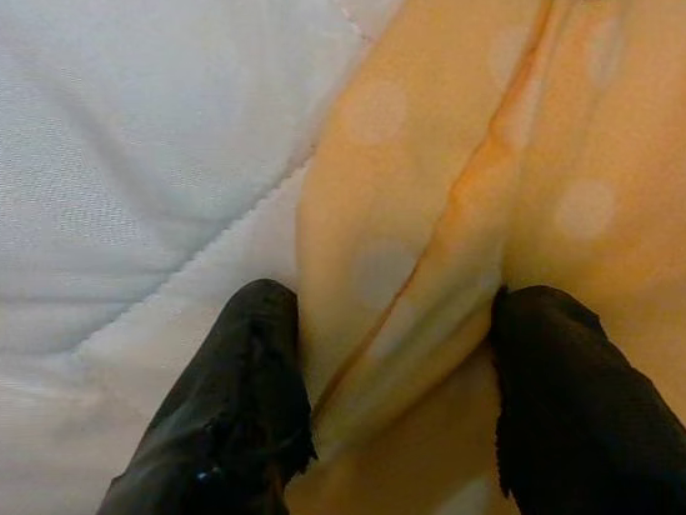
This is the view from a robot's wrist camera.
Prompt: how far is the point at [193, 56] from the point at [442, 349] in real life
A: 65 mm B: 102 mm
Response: A

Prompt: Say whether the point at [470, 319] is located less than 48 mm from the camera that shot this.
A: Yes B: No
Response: B

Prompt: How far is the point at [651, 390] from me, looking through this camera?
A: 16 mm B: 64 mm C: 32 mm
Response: B

